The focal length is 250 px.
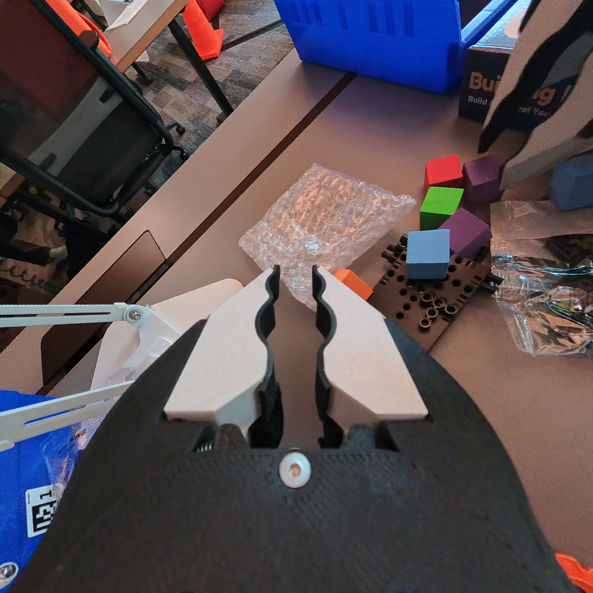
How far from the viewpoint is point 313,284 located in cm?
12.9

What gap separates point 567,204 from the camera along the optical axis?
0.563 feet

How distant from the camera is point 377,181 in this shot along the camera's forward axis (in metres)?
0.259

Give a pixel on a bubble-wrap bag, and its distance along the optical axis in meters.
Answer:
(321, 223), 0.233 meters

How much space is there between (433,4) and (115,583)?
1.162 feet

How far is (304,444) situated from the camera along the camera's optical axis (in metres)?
0.197

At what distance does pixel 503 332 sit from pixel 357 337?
0.489ft

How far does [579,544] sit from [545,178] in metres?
0.235

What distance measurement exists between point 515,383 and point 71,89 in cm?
138.6

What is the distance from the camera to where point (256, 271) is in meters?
0.281

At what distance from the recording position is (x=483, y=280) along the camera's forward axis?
0.548 feet

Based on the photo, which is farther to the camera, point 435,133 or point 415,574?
point 435,133

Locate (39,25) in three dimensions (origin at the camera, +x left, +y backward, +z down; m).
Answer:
(0.747, -0.728, -0.787)

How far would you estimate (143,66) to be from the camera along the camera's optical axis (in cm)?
327.9

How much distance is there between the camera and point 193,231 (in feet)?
1.167

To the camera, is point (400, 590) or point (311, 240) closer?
point (400, 590)

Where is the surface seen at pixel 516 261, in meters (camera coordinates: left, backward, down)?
(-0.154, -0.175, -0.025)

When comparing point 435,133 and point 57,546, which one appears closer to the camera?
point 57,546
